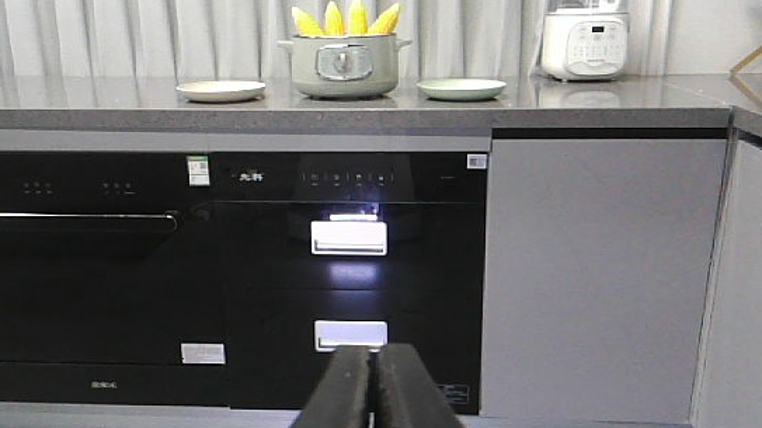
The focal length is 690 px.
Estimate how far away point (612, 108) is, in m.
1.369
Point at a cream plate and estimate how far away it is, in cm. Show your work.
Position in the image: (202, 90)
Edges: (177, 91), (263, 91)
Apparent size = 263 - 177 = 86 px
True size: about 18.8 cm
Depth = focal length * true size / apparent size = 690 * 18.8 / 86 = 150.8 cm
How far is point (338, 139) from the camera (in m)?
1.437
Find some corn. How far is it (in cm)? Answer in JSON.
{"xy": [383, 25], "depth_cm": 157.6}
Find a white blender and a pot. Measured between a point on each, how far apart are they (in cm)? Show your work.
White blender: pixel (587, 20), depth: about 172.0 cm
Pot: pixel (334, 68), depth: about 147.4 cm
Difference in the image plane: about 63.1 cm
Depth difference = 172.0 - 147.4 = 24.6 cm
Distance = sqrt(difference in the image plane^2 + depth difference^2) = sqrt(63.1^2 + 24.6^2) = 67.7 cm
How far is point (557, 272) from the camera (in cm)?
149.1
